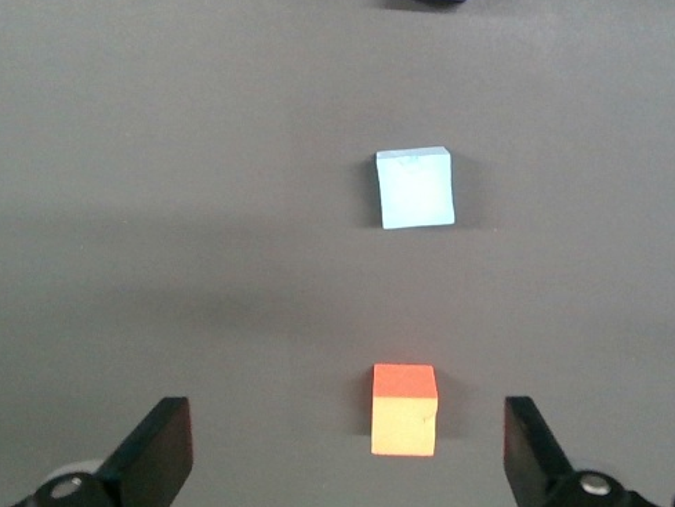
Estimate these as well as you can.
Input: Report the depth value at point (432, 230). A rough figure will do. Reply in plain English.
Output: The depth is 511 millimeters.
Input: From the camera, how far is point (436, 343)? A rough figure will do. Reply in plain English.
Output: It's 546 millimeters away.
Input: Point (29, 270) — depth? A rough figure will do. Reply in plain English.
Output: Depth: 557 millimeters.
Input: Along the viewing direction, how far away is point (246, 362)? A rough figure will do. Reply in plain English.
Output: Estimated at 569 millimeters.
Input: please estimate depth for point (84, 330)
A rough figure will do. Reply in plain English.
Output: The camera is 573 millimeters from point (84, 330).
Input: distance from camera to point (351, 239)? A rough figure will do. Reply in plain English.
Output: Estimated at 521 millimeters.
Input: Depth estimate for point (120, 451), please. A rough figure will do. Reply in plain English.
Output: About 128 millimeters.
